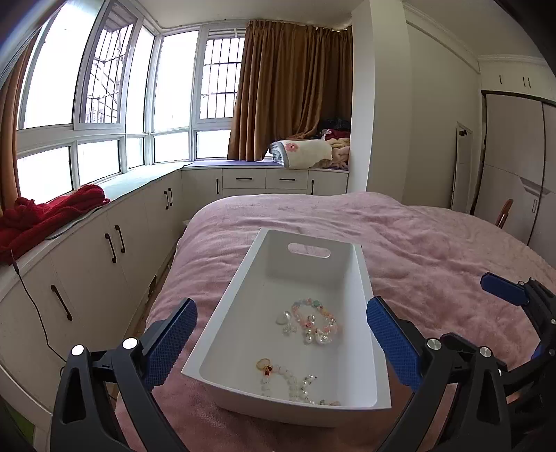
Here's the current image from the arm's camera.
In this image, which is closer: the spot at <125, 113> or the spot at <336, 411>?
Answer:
spot at <336, 411>
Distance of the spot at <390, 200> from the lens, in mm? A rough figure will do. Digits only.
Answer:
808
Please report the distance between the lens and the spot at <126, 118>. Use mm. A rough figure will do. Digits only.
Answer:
1344
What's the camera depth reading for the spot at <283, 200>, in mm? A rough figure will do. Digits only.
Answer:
812
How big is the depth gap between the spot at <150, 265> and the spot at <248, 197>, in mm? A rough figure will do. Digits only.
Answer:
241
